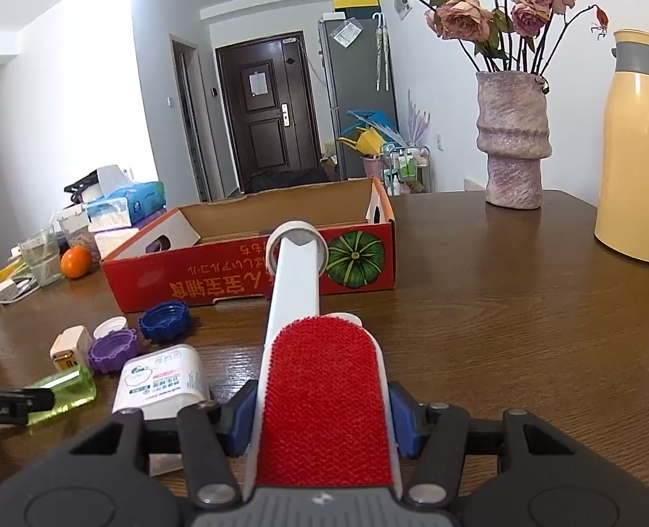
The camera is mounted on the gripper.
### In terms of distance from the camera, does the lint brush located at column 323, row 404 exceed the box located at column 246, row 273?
no

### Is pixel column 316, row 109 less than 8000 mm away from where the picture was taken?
yes

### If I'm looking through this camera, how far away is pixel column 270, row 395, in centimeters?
11.2 cm

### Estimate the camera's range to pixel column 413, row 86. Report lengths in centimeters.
213.7 cm

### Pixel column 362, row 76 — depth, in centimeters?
276.0 cm

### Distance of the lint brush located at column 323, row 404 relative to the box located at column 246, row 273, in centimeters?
26.1 cm

